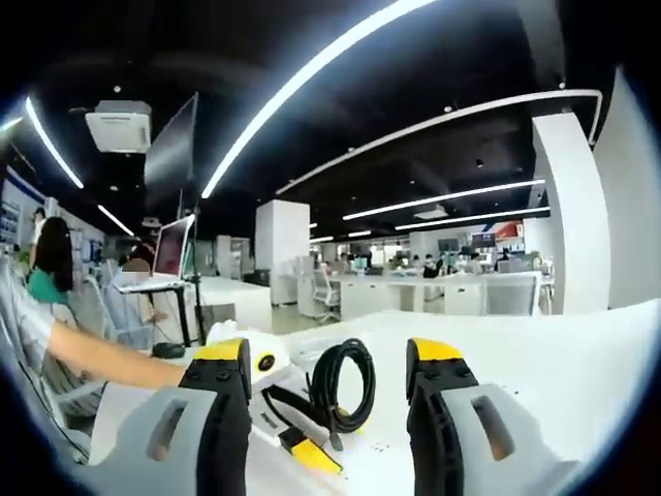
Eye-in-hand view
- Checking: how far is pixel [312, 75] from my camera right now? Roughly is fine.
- 143 centimetres
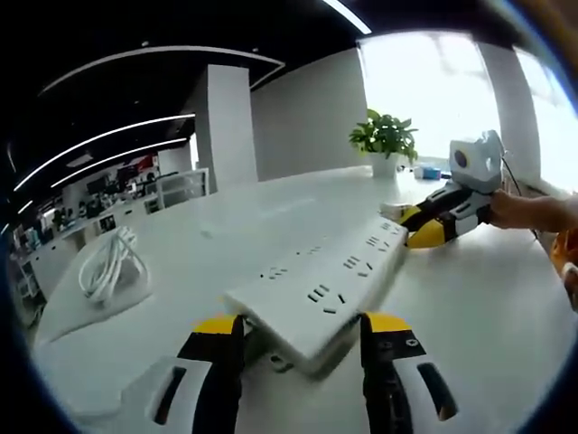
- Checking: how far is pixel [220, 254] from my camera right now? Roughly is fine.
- 25 centimetres
